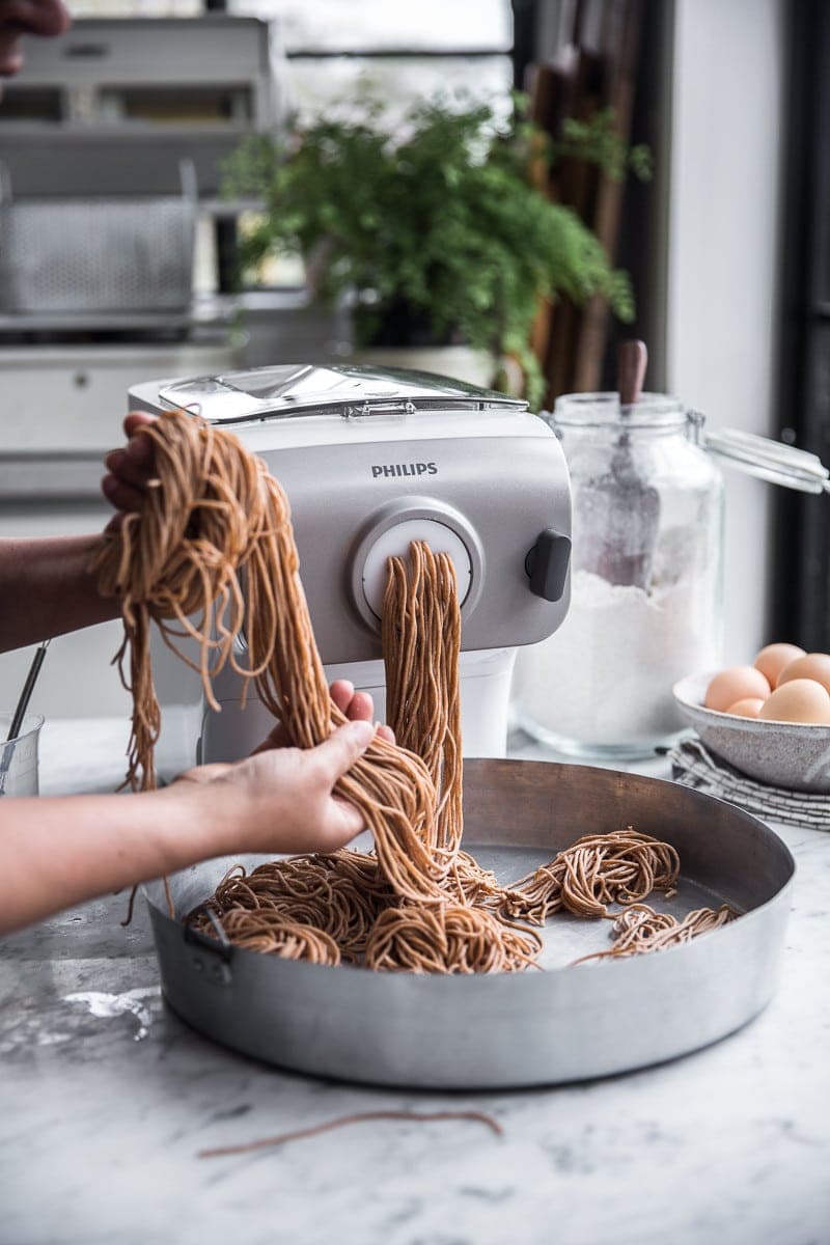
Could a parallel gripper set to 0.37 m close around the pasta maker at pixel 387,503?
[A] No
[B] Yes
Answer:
B
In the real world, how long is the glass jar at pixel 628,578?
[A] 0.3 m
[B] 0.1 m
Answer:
A
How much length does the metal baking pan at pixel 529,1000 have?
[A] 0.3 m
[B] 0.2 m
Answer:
A
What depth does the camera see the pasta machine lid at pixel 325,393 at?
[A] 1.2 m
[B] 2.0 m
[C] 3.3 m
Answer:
A
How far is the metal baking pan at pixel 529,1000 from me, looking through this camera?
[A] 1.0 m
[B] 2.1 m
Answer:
A
